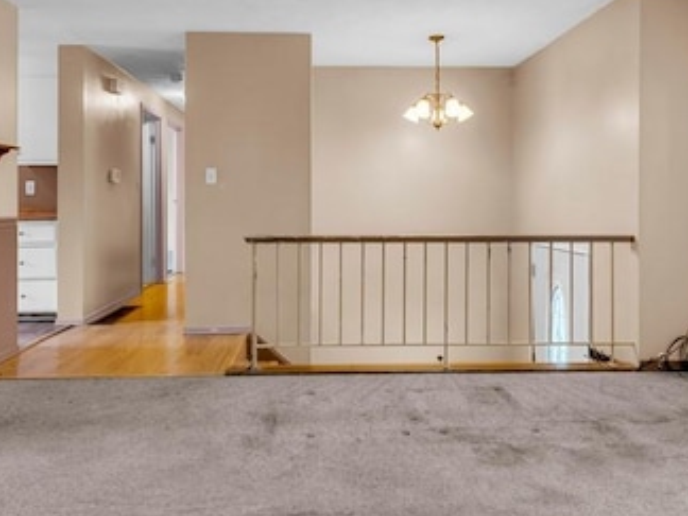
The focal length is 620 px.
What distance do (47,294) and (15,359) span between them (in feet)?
5.32

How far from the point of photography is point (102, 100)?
6.15 m

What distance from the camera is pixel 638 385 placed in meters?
4.01

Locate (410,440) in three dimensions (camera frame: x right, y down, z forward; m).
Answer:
(0.32, 0.87, 3.11)

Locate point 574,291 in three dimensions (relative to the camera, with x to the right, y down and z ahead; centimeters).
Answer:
(209, 28, 568)

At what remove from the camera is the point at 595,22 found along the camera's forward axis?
4.82 meters

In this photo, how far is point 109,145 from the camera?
6.35 meters

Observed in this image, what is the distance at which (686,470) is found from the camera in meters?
2.77

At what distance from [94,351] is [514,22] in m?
4.33

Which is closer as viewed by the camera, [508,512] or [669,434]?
[508,512]

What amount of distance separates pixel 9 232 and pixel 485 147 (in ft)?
16.2

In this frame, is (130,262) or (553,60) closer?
(553,60)

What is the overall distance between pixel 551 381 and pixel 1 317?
382 cm

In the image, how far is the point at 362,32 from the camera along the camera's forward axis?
5370 millimetres

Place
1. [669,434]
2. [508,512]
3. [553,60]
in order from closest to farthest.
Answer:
[508,512] → [669,434] → [553,60]

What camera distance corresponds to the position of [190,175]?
5268 millimetres

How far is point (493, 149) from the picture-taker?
7.09 m

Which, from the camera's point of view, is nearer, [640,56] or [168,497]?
[168,497]

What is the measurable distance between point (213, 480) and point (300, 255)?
3034mm

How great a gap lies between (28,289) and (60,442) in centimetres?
345

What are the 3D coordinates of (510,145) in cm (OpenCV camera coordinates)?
(194, -133, 710)

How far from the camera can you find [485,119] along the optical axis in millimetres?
7057

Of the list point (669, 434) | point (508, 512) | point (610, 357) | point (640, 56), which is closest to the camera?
point (508, 512)
